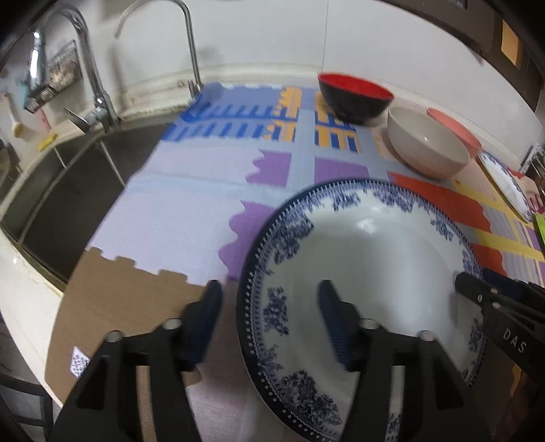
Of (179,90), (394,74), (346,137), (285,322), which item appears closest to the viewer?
(285,322)

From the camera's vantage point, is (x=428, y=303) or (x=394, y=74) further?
(x=394, y=74)

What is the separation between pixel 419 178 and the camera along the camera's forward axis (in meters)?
0.206

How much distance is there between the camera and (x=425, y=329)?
110 millimetres

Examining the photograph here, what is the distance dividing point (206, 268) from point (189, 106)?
28.4 cm

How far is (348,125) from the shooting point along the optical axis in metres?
0.272

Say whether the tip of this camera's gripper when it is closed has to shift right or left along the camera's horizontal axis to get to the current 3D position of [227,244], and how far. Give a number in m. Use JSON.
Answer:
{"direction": "left", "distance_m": 0.031}

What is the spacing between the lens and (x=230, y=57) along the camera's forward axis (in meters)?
0.310

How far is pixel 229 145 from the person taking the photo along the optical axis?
23.4 centimetres

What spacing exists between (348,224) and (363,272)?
0.042 m

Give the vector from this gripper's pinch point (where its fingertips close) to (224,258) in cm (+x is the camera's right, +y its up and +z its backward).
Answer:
(-3.2, 1.5, -1.6)

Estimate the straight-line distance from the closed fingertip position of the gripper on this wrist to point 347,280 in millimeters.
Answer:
55

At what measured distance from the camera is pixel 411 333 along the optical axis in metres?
0.110

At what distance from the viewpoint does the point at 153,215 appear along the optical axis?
17.3 cm

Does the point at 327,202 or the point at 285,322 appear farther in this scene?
the point at 327,202

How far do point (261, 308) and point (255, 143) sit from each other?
7.52 inches

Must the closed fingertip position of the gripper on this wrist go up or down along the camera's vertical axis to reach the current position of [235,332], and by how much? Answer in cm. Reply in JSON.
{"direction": "down", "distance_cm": 2.8}

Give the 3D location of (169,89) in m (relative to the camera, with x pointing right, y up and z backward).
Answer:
(-0.232, 0.326, -0.361)

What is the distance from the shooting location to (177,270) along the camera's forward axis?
14.1cm

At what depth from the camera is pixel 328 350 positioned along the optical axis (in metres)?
0.108

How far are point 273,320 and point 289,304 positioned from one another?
0.61 inches

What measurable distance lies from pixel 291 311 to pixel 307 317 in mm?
11

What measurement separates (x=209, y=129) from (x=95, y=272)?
23.0 cm

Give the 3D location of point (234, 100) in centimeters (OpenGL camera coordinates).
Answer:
(-6.4, 23.9, -32.4)

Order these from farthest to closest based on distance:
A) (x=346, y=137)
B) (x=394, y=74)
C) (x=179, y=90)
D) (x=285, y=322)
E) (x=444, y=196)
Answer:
1. (x=179, y=90)
2. (x=394, y=74)
3. (x=346, y=137)
4. (x=444, y=196)
5. (x=285, y=322)

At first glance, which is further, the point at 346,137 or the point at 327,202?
the point at 346,137

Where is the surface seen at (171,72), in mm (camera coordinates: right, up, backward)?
(-224, 362, -336)
